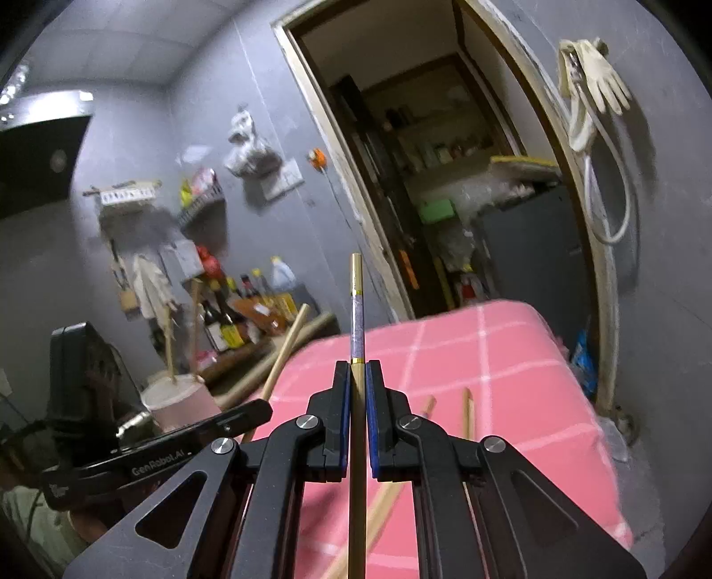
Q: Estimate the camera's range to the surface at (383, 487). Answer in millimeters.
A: 194
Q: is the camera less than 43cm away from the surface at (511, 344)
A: yep
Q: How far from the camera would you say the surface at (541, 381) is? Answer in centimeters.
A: 22.3
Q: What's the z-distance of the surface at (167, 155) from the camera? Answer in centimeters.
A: 100.1
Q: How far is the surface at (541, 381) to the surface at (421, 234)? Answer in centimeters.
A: 142.7
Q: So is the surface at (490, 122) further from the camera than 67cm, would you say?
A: yep
